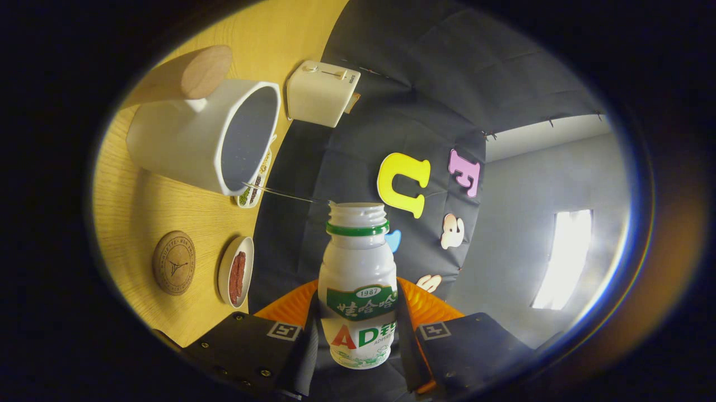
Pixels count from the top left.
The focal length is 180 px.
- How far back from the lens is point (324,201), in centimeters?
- Approximately 76.8 centimeters.
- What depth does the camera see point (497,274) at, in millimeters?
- Around 1346 millimeters.
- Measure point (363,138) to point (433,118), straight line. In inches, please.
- About 24.5 inches.
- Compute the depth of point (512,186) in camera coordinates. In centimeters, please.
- About 162.5 centimeters.
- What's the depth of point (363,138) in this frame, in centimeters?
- Around 87.5 centimeters.
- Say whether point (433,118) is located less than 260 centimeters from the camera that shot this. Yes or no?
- yes
